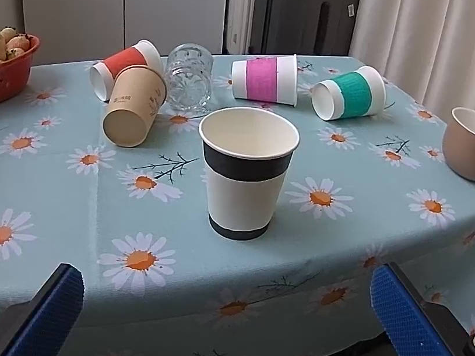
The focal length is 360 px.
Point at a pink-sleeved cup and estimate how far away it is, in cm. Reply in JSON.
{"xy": [264, 79], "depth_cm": 48.6}
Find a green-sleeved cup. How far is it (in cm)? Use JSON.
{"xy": [349, 92], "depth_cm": 46.4}
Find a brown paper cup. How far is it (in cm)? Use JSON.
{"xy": [135, 114], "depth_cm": 37.0}
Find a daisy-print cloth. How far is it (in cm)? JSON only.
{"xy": [42, 197], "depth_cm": 31.7}
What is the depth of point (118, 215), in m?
0.31
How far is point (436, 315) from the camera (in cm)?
7.8
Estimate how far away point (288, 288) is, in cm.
29.2
